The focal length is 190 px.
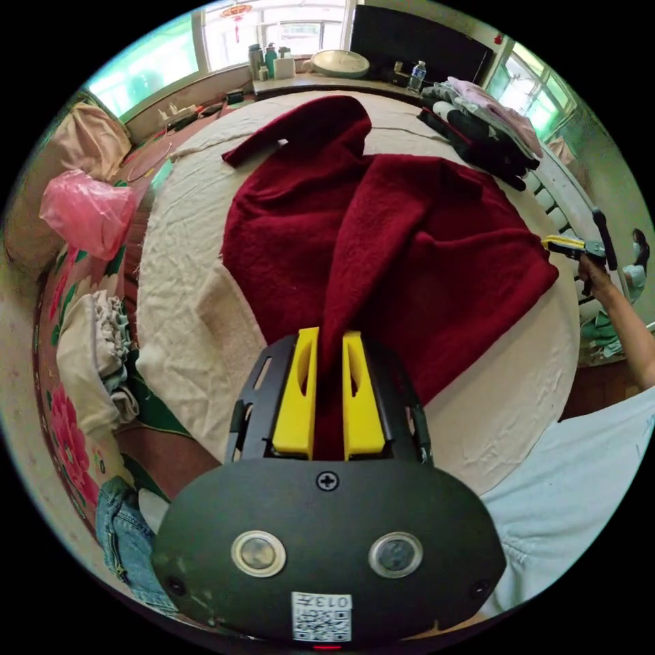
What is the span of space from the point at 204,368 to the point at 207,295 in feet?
0.291

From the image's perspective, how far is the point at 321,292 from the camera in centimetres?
22.2

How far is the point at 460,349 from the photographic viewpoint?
206mm

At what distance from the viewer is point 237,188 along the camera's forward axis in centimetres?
26.3

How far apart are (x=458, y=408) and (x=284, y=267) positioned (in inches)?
11.78

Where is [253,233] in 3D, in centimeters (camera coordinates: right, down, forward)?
(-10.5, -13.1, 22.7)

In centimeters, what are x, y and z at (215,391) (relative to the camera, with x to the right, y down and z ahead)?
(-14.0, 7.2, 20.1)

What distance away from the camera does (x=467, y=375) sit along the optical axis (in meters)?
0.229

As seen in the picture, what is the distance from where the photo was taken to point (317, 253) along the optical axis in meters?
0.228

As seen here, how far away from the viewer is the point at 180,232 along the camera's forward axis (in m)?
0.239

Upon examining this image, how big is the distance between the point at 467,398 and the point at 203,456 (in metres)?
0.449

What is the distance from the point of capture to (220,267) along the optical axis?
0.211m

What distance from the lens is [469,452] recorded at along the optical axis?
207 mm

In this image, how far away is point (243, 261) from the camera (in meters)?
0.218

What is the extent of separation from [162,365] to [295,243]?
244 mm

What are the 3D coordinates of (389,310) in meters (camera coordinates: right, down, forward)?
(0.067, -0.023, 0.211)

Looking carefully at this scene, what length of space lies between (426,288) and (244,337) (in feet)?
0.743

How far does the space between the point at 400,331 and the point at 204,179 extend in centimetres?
46.6
